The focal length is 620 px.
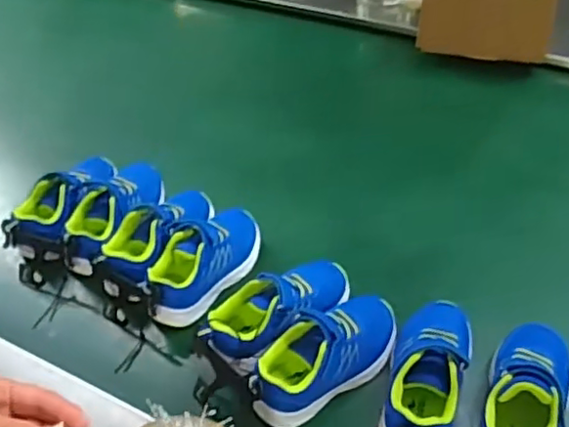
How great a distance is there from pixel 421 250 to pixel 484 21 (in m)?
0.383

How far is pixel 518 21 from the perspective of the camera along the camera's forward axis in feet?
3.007

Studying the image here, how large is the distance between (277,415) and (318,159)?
450mm

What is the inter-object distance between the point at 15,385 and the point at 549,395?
40.8 cm

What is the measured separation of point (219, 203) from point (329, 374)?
40.2 cm

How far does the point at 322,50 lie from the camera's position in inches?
43.10

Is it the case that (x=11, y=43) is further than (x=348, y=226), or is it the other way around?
(x=11, y=43)

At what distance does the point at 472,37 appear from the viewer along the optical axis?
37.57 inches

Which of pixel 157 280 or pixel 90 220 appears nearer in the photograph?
pixel 157 280

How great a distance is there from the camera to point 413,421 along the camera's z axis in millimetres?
510

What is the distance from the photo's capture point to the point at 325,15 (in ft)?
3.816

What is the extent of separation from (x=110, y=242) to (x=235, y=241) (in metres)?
0.140

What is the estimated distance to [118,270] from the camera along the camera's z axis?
2.179 ft

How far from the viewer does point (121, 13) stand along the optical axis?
1220mm

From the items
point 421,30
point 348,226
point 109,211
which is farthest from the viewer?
point 421,30

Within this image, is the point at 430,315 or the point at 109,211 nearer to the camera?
the point at 430,315

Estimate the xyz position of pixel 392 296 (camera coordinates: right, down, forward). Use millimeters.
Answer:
(140, 108, 789)

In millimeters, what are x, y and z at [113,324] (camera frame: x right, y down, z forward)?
(-188, 124, 685)

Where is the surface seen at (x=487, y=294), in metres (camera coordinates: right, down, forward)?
(0.245, 0.098, 0.731)

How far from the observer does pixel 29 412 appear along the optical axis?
402 millimetres

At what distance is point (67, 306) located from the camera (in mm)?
702

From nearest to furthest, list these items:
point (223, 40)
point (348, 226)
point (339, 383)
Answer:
point (339, 383) → point (348, 226) → point (223, 40)

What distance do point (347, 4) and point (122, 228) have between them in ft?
2.254
